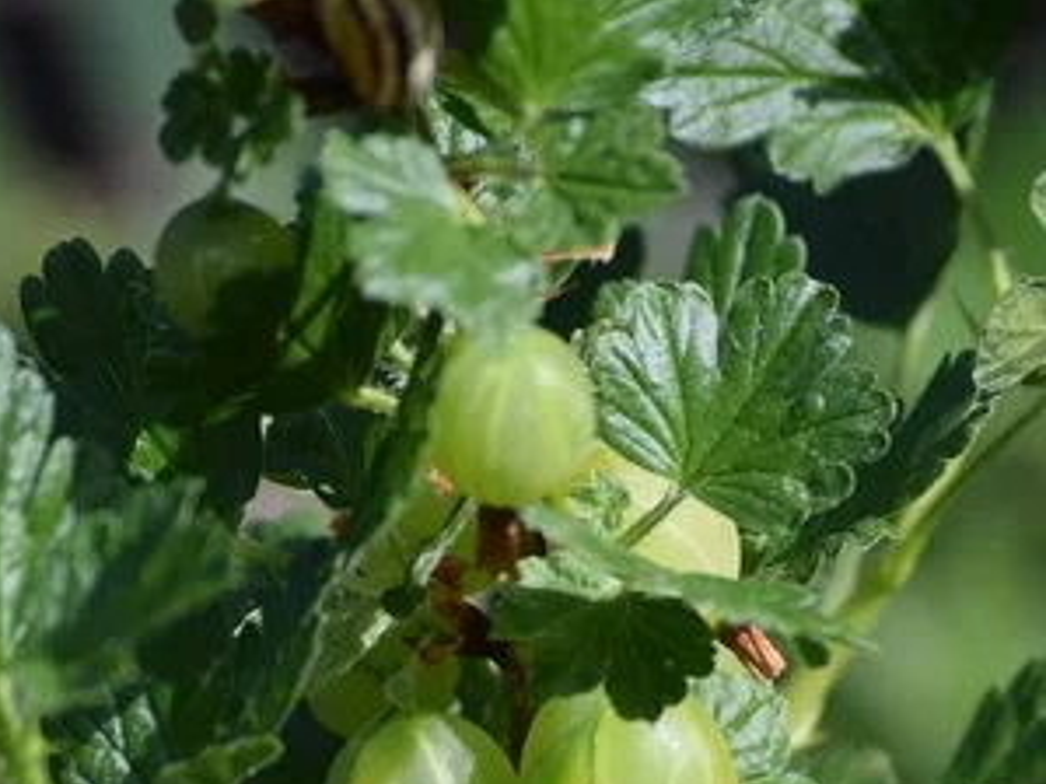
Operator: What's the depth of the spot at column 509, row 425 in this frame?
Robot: 29.1 centimeters
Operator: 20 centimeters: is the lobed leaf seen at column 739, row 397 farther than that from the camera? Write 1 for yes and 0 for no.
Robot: 1
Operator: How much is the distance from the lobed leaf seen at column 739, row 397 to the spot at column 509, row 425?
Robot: 3.0 centimeters
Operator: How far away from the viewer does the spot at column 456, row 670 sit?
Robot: 31.7 centimeters
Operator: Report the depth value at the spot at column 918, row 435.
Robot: 32.9 centimeters
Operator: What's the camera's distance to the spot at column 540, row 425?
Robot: 29.2 centimeters
